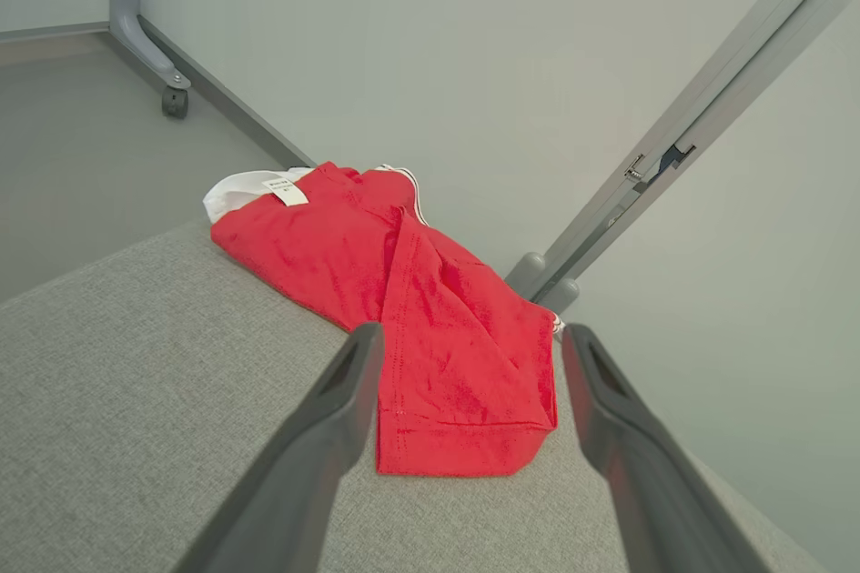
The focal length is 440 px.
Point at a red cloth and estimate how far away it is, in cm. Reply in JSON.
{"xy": [346, 253], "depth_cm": 31.7}
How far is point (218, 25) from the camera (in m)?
0.741
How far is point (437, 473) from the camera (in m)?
0.251
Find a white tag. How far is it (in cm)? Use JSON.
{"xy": [281, 187], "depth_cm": 32.2}
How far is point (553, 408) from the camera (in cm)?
30.6
